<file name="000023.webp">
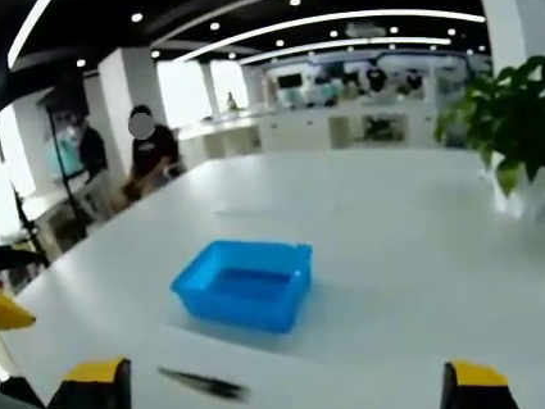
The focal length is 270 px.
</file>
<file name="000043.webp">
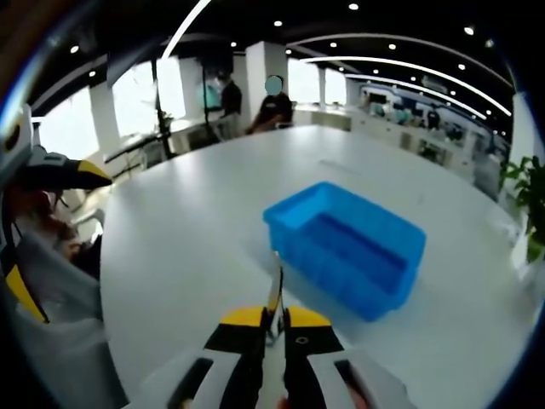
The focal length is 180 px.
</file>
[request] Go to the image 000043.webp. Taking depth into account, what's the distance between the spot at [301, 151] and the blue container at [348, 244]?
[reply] The distance is about 0.408 m.
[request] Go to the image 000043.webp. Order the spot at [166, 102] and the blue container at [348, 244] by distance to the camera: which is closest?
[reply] The blue container at [348, 244] sits closer.
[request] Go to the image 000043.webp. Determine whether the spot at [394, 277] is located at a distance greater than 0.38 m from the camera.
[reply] no
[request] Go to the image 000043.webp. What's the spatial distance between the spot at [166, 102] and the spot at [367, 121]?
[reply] ~3.806 m
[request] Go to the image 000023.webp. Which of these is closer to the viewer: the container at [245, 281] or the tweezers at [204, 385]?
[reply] The tweezers.
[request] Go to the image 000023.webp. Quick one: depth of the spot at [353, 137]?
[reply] Maybe 3.891 m.
